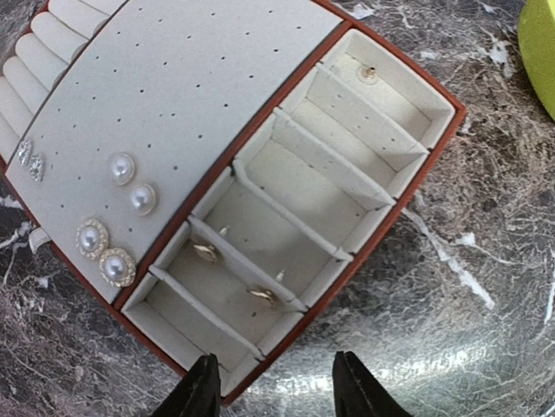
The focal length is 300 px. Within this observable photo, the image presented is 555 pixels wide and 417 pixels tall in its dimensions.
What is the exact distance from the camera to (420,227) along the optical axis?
12.1 cm

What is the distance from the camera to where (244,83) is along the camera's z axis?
0.102 meters

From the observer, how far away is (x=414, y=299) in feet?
0.396

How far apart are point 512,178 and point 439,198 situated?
50mm

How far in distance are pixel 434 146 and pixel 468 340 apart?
0.101m

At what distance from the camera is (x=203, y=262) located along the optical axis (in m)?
0.122

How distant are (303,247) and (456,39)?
13.9cm

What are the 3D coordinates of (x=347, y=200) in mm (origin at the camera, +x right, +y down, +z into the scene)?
(32, -4, 121)

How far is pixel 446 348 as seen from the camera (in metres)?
0.119

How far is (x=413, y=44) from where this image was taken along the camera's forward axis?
4.82 inches

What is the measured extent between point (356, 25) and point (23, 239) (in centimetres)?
20.0

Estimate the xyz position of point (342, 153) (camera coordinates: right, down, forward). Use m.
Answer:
(0.031, -0.024, 0.122)

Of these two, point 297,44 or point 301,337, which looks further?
point 301,337

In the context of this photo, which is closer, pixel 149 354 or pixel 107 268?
pixel 107 268

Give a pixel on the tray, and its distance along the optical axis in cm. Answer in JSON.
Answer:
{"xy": [190, 78], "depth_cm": 10.3}

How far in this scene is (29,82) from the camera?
4.23 inches

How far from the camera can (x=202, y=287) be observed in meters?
0.122
